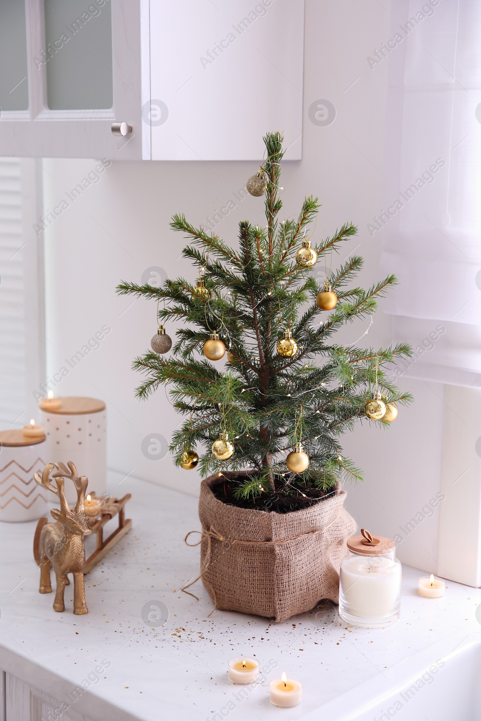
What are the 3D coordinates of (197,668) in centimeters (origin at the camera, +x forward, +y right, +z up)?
(83, -5, -36)

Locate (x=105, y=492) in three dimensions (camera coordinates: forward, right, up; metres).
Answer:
(1.42, -0.27, -0.26)

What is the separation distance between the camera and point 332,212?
112 centimetres

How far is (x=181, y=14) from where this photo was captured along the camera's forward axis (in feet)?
3.06

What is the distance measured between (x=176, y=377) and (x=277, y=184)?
271 mm

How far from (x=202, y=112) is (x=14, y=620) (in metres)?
0.73

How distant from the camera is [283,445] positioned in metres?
1.01

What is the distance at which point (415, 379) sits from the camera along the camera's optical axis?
106cm

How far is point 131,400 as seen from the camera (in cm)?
154

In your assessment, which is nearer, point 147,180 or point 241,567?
point 241,567

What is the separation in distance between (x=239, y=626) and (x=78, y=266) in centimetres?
94

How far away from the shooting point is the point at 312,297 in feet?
3.48

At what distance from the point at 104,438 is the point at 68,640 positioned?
1.79 feet

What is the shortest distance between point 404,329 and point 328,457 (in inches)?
9.1

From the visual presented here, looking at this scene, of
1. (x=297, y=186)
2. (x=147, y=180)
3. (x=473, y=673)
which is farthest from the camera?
(x=147, y=180)

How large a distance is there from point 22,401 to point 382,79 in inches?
44.3

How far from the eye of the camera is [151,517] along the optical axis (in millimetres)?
1311

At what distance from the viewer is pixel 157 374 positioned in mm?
916

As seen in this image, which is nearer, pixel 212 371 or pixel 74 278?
pixel 212 371

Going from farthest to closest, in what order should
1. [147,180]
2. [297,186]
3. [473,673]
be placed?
[147,180], [297,186], [473,673]

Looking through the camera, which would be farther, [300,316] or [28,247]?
[28,247]

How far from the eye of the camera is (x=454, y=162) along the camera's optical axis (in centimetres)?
94

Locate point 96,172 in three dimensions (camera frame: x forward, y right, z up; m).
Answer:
(1.51, -0.30, 0.39)
